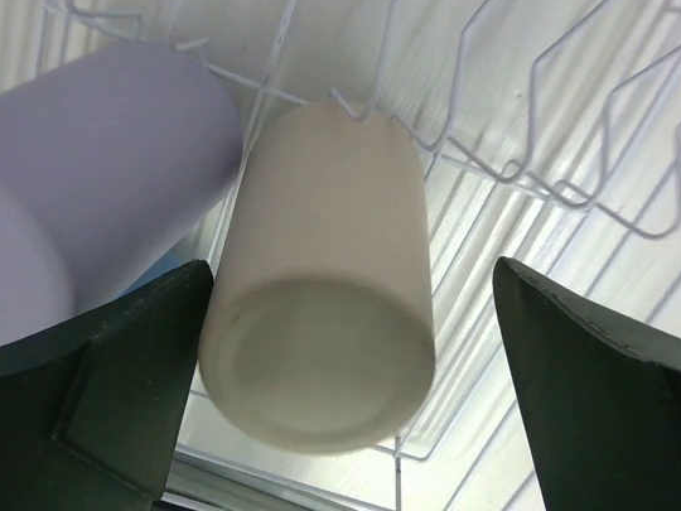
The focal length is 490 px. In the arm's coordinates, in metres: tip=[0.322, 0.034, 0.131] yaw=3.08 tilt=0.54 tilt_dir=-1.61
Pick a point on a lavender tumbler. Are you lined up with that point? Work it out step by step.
Lavender tumbler: pixel (72, 177)
Spot straight below the gripper: (350, 272)
Gap right in the picture: about -0.069 m
Gap up in the picture: about 0.035 m
Picture right, in the arm's axes = (cos(yaw), sin(yaw)) = (cos(3.08), sin(3.08)) = (-0.998, 0.062)
Picture up, in the arm's axes = (-sin(yaw), cos(yaw)) = (-0.062, -0.998)
Move = gap right * picture right + gap up * picture up = -0.069 * (-0.998, 0.062) + 0.035 * (-0.062, -0.998) = (0.067, -0.039) m
Target = tip + move = (0.322, 0.034) + (0.067, -0.039) = (0.389, -0.005) m
Distance to move = sqrt(0.067^2 + (-0.039)^2) = 0.078 m
Lined up (within 0.02 m)? 0.078 >= 0.02, so no
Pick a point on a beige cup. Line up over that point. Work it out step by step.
Beige cup: pixel (319, 353)
Spot straight below the gripper: (350, 272)
Gap right in the picture: about -0.007 m
Gap up in the picture: about -0.007 m
Picture right, in the arm's axes = (cos(yaw), sin(yaw)) = (cos(3.08), sin(3.08)) = (-0.998, 0.062)
Picture up, in the arm's axes = (-sin(yaw), cos(yaw)) = (-0.062, -0.998)
Move = gap right * picture right + gap up * picture up = -0.007 * (-0.998, 0.062) + (-0.007) * (-0.062, -0.998) = (0.007, 0.007) m
Target = tip + move = (0.322, 0.034) + (0.007, 0.007) = (0.329, 0.041) m
Distance to move = sqrt(0.007^2 + 0.007^2) = 0.010 m
Lined up before moving (within 0.02 m)? 0.010 < 0.02, so yes
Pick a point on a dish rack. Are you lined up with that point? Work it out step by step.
Dish rack: pixel (551, 47)
Spot straight below the gripper: (350, 272)
Gap right in the picture: about 0.095 m
Gap up in the picture: about 0.063 m
Picture right, in the arm's axes = (cos(yaw), sin(yaw)) = (cos(3.08), sin(3.08)) = (-0.998, 0.062)
Picture up, in the arm's axes = (-sin(yaw), cos(yaw)) = (-0.062, -0.998)
Move = gap right * picture right + gap up * picture up = 0.095 * (-0.998, 0.062) + 0.063 * (-0.062, -0.998) = (-0.099, -0.057) m
Target = tip + move = (0.322, 0.034) + (-0.099, -0.057) = (0.223, -0.023) m
Distance to move = sqrt((-0.099)^2 + (-0.057)^2) = 0.114 m
Lined up (within 0.02 m)? 0.114 >= 0.02, so no
